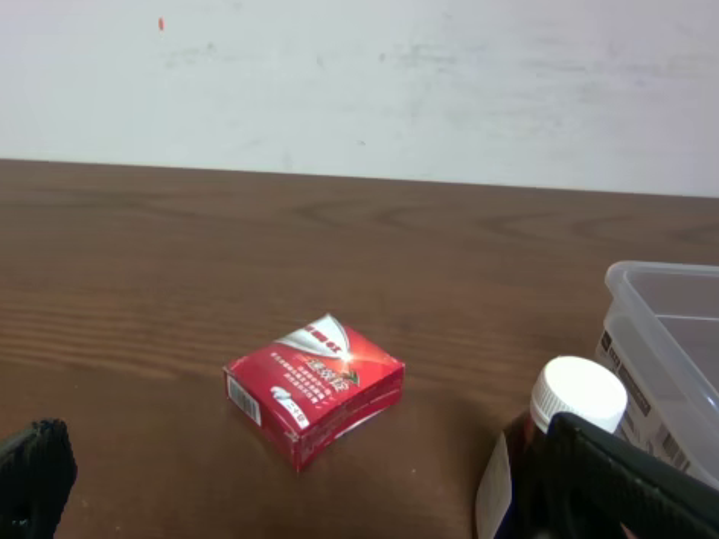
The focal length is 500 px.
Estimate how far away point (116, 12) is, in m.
0.559
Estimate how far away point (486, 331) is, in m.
0.380
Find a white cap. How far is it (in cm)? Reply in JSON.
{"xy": [578, 389], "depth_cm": 18.3}
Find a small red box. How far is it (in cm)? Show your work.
Position in the image: (314, 384)
Opposite edges: (256, 422), (369, 343)
Span in the image = √((369 - 256)² + (422 - 343)²) = 138 px
Actual span ≈ 8.4 cm
Depth = focal length × actual span / span in the image = 500 × 8.4 / 138 = 30.4 cm
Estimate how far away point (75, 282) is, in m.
0.422
